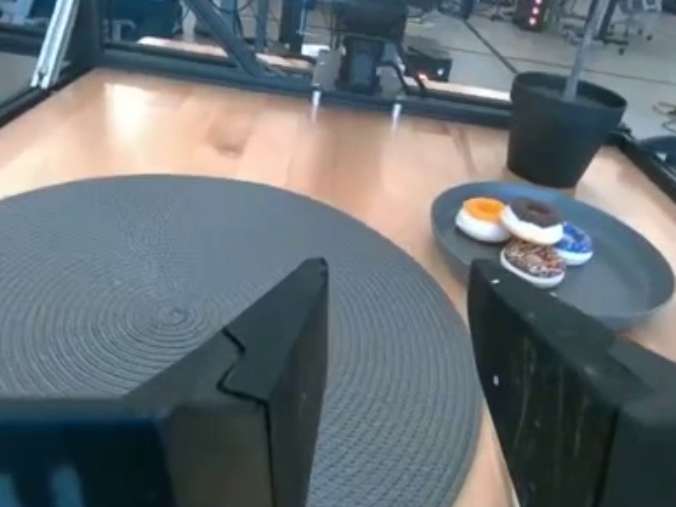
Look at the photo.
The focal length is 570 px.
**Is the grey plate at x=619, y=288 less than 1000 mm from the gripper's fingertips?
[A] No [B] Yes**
[B] Yes

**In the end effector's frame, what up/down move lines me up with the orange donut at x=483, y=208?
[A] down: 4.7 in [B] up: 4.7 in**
[A] down: 4.7 in

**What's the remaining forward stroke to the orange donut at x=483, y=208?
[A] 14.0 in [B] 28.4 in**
[A] 14.0 in

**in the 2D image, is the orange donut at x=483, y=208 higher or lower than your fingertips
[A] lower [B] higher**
[B] higher

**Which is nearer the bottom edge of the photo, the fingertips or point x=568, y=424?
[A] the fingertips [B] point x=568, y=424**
[B] point x=568, y=424

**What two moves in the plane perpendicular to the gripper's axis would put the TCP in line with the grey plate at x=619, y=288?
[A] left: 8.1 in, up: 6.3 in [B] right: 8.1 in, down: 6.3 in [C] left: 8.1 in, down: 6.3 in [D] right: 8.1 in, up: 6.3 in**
[B] right: 8.1 in, down: 6.3 in

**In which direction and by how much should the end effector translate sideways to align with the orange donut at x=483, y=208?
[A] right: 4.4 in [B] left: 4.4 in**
[A] right: 4.4 in

